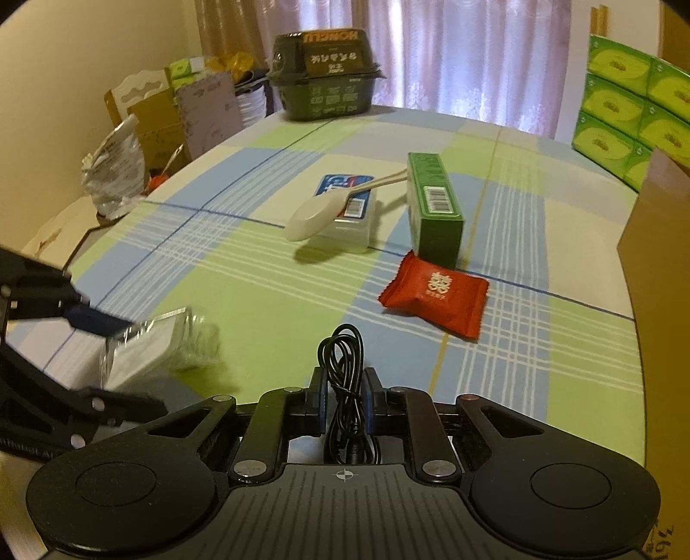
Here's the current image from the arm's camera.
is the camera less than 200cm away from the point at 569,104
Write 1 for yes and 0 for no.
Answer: 1
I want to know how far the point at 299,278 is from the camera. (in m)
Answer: 0.251m.
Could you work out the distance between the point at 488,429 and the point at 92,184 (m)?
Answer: 1.207m.
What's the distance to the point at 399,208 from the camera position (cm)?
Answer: 31.2cm.
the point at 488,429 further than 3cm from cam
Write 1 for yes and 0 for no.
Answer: 1
